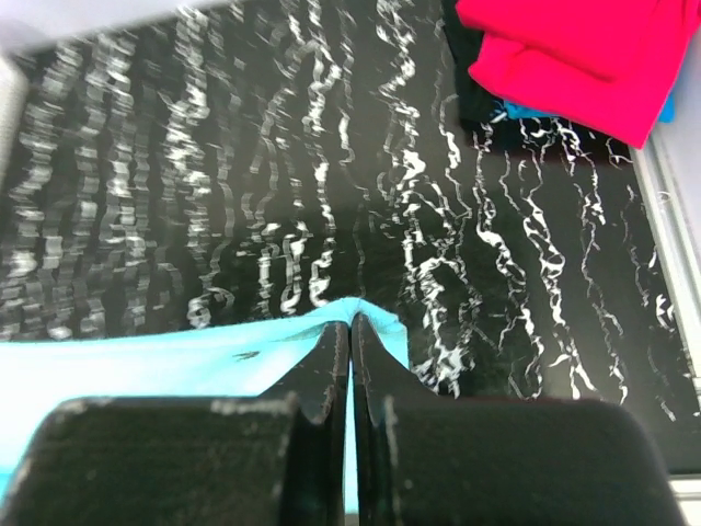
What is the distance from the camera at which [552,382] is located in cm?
46.7

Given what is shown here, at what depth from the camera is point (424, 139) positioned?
56.9 cm

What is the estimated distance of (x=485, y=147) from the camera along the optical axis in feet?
1.804

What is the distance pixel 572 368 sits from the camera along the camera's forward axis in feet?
1.532

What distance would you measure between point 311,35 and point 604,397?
626mm

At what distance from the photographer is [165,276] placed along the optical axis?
594 mm

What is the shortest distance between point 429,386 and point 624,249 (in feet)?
0.895

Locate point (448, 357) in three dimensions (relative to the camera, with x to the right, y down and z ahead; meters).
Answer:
(0.108, 0.104, 0.495)

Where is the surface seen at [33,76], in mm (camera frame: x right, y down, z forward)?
(-567, -338, 748)

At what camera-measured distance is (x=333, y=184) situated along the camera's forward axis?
57.8 cm

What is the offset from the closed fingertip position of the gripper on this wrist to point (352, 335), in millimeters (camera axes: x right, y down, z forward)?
(1, 0, -27)

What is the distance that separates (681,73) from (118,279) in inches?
29.88

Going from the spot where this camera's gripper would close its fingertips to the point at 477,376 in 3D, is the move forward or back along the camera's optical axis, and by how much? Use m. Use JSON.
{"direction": "forward", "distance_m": 0.335}

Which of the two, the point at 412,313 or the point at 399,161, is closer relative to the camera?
the point at 412,313

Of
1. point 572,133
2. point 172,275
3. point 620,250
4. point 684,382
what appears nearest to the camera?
point 684,382

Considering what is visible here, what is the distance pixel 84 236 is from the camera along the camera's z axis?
63.9 centimetres

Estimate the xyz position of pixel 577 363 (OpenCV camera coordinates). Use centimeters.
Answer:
(24.4, 10.5, 46.7)

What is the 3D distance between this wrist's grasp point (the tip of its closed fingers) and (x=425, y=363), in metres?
0.371

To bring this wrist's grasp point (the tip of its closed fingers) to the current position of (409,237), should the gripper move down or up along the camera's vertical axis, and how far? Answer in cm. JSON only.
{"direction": "up", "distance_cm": 5.8}

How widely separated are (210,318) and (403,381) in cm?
51.9

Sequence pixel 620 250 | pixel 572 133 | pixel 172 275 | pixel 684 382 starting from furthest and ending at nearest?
1. pixel 172 275
2. pixel 572 133
3. pixel 620 250
4. pixel 684 382

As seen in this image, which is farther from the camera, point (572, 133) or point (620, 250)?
point (572, 133)

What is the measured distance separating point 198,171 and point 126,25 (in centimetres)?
33.9

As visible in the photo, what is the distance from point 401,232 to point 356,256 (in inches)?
2.53

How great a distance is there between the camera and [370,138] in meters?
0.585

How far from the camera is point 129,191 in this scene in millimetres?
644

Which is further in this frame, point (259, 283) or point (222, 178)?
point (222, 178)
